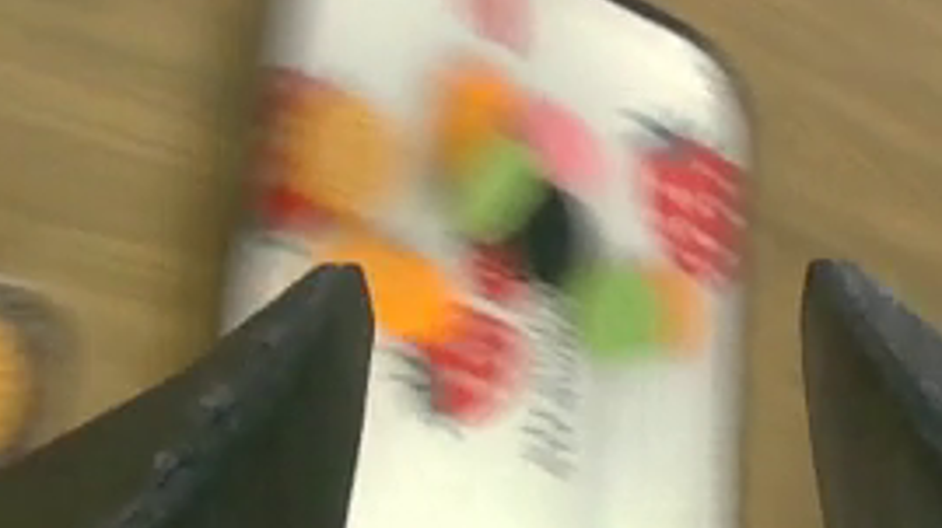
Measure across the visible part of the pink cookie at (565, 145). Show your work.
Real size ≈ 4.7 cm
Endpoints: (536, 103), (594, 186)
Apparent size = √((594 - 536)² + (186 - 103)²) = 101 px
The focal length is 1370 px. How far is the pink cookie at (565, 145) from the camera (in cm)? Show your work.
Depth = focal length × real size / apparent size = 1370 × 4.7 / 101 = 63.8 cm
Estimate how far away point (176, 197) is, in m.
0.49
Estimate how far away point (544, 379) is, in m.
0.58
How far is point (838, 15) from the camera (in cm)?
82.7
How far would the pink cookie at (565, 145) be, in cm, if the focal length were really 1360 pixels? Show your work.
Depth = focal length × real size / apparent size = 1360 × 4.7 / 101 = 63.3 cm
